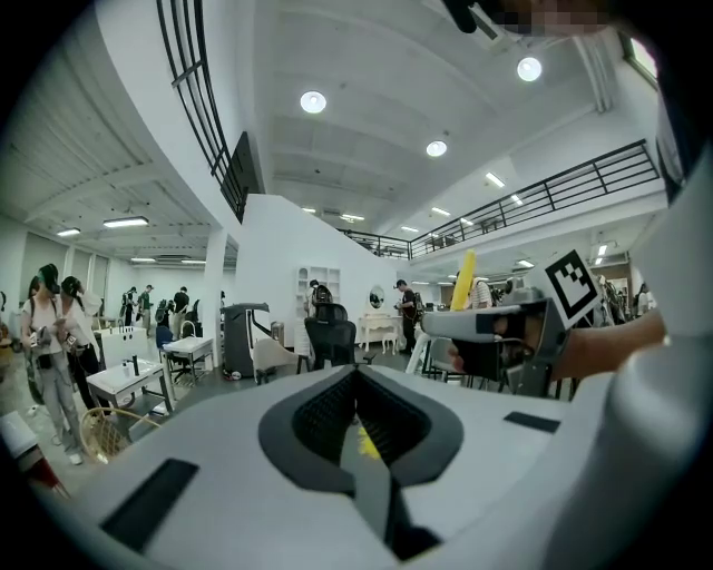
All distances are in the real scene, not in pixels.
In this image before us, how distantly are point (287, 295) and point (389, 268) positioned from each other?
2728 millimetres

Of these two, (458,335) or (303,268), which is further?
(303,268)

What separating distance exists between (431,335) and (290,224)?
13.675 ft

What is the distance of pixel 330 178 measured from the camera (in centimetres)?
622.3

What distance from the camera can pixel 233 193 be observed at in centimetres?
304.9

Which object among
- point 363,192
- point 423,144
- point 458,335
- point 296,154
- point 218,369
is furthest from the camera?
point 363,192

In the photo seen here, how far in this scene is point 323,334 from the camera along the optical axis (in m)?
1.450

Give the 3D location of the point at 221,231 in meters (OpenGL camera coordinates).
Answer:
(-2.336, 0.927, -2.379)

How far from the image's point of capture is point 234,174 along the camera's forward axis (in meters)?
2.654

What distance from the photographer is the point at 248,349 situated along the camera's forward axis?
6.840ft

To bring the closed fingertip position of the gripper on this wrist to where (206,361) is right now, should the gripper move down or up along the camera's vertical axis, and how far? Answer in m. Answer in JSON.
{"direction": "down", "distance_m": 1.207}

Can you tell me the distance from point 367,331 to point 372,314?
19.29 inches

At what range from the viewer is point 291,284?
3.539 metres

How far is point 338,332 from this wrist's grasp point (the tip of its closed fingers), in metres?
1.345

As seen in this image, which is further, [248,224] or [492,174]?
[492,174]

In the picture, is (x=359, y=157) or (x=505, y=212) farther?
(x=359, y=157)

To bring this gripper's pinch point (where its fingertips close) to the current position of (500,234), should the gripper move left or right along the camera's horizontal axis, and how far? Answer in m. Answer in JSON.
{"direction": "right", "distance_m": 3.511}

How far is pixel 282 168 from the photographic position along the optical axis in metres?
5.468

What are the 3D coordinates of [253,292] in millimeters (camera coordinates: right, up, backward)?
(-2204, -171, -3284)

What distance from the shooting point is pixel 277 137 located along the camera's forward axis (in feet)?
13.231

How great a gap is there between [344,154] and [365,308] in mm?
5302

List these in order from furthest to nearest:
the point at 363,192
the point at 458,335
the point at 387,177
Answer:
the point at 363,192, the point at 387,177, the point at 458,335

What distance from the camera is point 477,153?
3688mm

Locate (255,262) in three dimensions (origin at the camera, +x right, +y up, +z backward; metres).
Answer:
(-2.207, 0.489, -3.362)

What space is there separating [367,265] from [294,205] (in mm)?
2376

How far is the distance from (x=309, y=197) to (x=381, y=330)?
683.2 cm

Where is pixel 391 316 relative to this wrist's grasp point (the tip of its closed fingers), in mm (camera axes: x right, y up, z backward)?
(900, -779, -4089)
